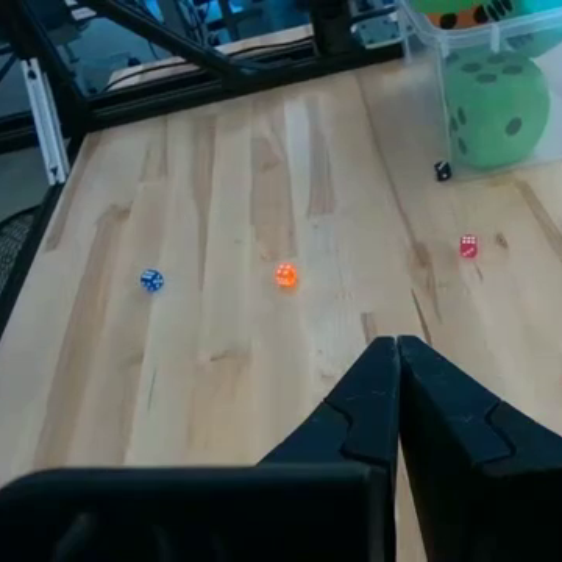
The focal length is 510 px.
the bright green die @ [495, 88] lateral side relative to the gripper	right
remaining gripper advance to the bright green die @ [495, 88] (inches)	13.8
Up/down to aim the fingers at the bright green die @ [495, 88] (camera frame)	up
